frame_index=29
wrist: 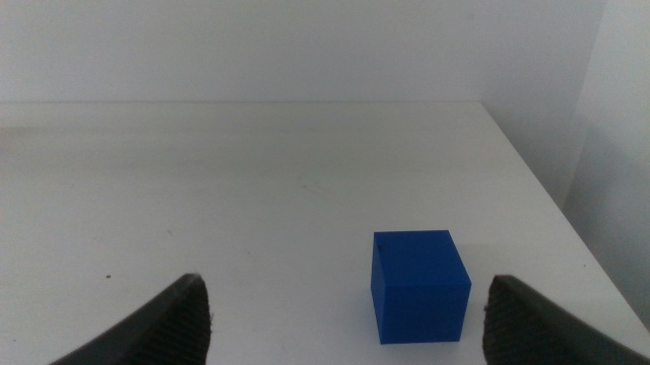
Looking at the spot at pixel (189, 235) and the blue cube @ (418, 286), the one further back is the spot at pixel (189, 235).
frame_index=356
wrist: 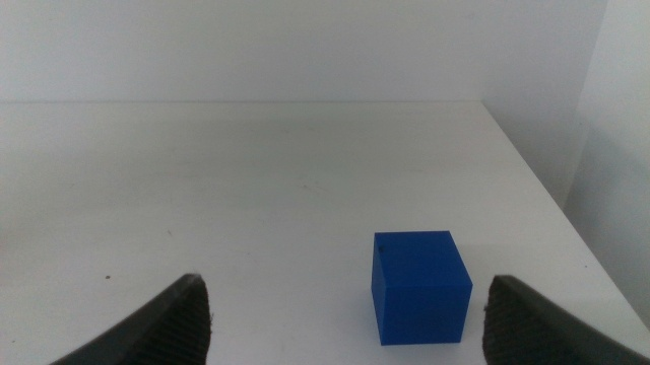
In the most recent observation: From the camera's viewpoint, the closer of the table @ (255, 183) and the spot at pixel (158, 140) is the table @ (255, 183).
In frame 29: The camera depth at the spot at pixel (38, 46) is 60.2cm.
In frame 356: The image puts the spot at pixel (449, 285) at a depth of 25.6cm.
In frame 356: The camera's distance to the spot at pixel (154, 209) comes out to 41.6cm.
